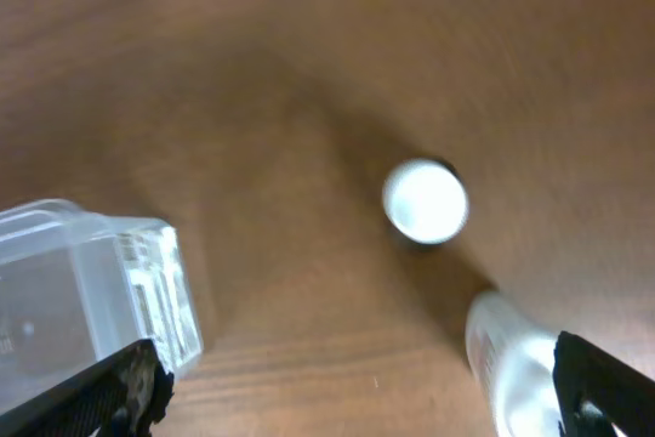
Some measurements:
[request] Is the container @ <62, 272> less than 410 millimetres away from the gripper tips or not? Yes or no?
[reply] yes
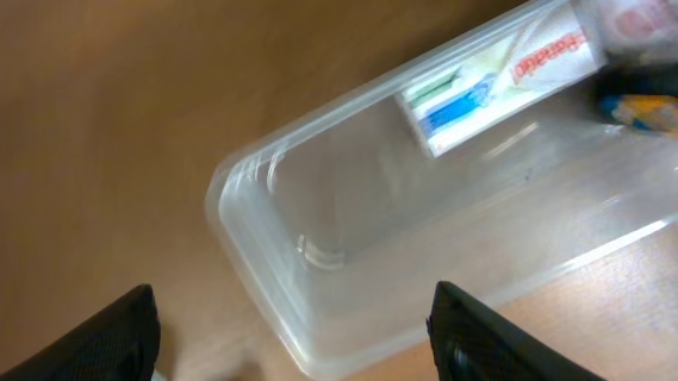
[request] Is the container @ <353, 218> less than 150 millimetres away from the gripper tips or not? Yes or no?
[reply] no
